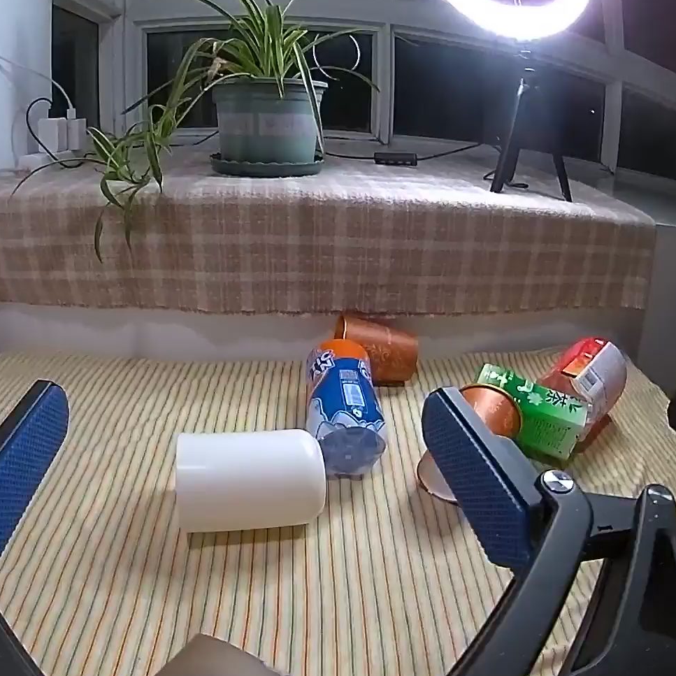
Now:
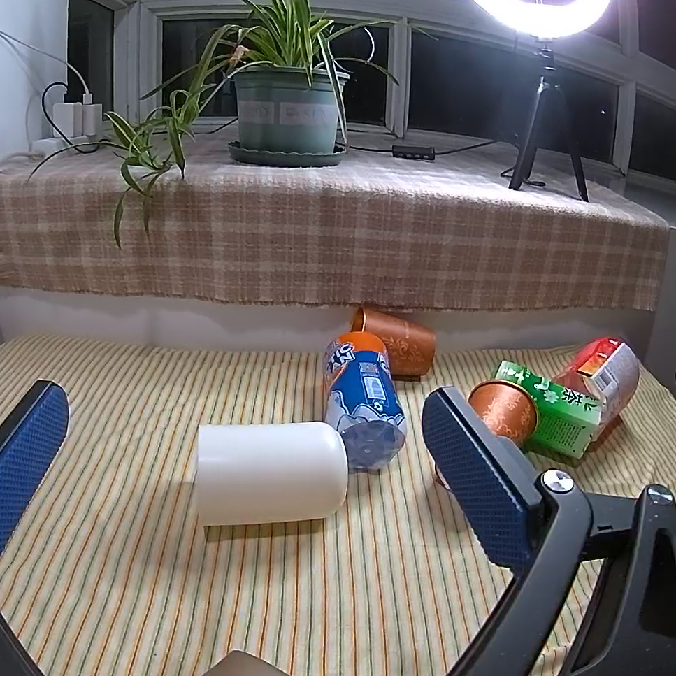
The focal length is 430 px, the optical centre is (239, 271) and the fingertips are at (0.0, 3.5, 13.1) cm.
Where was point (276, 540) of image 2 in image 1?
[258, 547]
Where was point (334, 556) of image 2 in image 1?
[315, 563]
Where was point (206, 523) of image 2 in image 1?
[189, 530]
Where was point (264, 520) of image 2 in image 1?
[246, 527]
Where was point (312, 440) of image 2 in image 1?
[290, 448]
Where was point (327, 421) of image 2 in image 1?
[306, 429]
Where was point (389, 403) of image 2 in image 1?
[368, 410]
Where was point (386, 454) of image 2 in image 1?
[368, 460]
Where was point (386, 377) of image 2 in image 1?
[367, 383]
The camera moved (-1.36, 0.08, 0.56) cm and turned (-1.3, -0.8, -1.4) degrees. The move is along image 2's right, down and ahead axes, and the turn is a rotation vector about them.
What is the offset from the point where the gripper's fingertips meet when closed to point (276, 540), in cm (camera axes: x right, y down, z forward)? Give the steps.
In image 1: (258, 547)
Lens distortion: too large to triangulate
Depth ≈ 26.3 cm
Right of the camera ≈ 2.7 cm
Down from the camera ≈ 19.3 cm
Offset = (right, down, depth) - fingertips = (2.7, 19.3, 26.3) - (0.0, 3.5, 13.1) = (2.7, 15.8, 13.2) cm
Between the fingers? no
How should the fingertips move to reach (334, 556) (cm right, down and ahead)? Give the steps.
In image 1: (315, 563)
Lens distortion: too large to triangulate
Depth ≈ 24.8 cm
Right of the camera ≈ 6.7 cm
Down from the camera ≈ 20.1 cm
Offset = (right, down, depth) - fingertips = (6.7, 20.1, 24.8) - (0.0, 3.5, 13.1) = (6.7, 16.6, 11.7) cm
Between the fingers? no
